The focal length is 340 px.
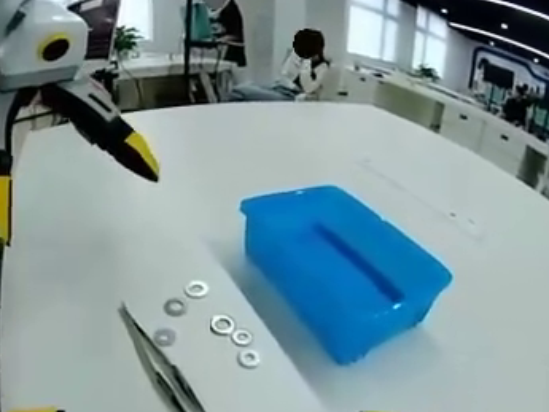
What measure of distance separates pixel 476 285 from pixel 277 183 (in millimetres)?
300

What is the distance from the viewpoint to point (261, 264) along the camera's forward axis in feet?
0.997

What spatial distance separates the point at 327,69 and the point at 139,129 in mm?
2025

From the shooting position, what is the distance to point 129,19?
11.699 ft

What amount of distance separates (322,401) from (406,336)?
10.5 cm

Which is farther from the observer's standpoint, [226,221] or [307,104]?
[307,104]

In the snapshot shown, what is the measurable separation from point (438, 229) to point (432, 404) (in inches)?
11.32

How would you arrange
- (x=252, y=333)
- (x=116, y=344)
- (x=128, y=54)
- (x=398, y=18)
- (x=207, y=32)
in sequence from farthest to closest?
(x=398, y=18)
(x=128, y=54)
(x=207, y=32)
(x=252, y=333)
(x=116, y=344)

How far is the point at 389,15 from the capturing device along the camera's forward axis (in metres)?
5.026

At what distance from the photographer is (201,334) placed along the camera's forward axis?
230 mm

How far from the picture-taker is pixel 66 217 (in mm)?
346

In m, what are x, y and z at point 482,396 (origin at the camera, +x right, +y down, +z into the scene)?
(0.181, 0.141, 0.205)

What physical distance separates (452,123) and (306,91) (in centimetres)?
122.7

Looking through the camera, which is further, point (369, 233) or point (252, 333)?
point (369, 233)

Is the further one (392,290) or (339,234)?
(339,234)

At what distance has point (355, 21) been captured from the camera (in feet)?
15.690

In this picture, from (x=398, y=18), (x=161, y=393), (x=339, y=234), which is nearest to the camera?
(x=161, y=393)

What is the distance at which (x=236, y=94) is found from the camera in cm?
232.7

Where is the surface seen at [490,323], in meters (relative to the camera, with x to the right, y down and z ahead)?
(0.233, 0.107, 0.285)

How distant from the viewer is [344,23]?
4.159 meters

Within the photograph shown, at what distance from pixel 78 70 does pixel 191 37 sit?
188.9 centimetres

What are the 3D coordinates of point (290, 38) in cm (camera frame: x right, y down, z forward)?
(29.2, -221.6, 407.6)

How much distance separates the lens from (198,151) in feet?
1.866
